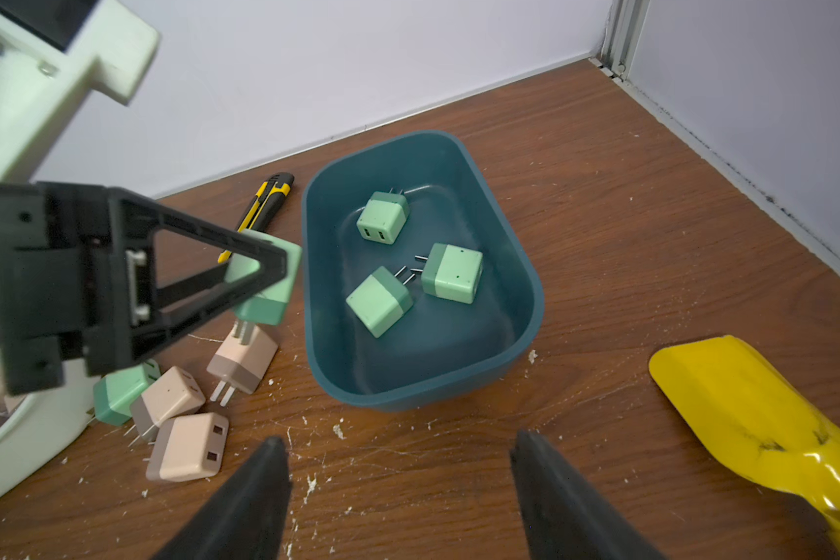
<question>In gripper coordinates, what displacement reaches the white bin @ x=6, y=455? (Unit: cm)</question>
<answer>left by 31.5, down by 16.1 and forward by 11.2</answer>
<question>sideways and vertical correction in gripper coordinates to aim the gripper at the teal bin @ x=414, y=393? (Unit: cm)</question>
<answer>right by 1.4 and down by 6.5</answer>
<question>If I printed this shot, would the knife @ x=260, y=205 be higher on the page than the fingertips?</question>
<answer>yes</answer>
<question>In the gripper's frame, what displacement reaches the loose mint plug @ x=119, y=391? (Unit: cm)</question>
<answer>left by 25.5, down by 14.8 and forward by 16.3</answer>
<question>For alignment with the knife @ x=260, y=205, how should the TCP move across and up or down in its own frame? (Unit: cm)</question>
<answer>left by 18.1 and down by 4.5</answer>
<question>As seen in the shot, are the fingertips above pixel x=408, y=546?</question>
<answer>yes</answer>
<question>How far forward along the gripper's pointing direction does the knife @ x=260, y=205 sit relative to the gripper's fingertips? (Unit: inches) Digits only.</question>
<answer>14.9</answer>
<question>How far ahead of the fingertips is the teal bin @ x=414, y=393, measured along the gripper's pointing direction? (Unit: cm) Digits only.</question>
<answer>8.4</answer>
